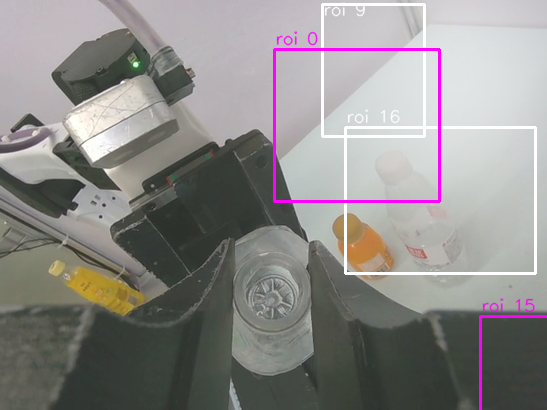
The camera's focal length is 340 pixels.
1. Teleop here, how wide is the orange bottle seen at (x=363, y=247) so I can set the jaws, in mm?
57 millimeters
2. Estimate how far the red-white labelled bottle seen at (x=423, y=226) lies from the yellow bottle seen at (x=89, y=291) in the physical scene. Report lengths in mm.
708 millimeters
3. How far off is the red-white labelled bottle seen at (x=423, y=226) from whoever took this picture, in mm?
370 millimeters
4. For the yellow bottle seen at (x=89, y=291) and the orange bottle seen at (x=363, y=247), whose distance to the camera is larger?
The yellow bottle
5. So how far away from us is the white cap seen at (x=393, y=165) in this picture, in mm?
332 millimeters
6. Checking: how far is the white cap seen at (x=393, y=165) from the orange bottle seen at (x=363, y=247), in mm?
165 millimeters
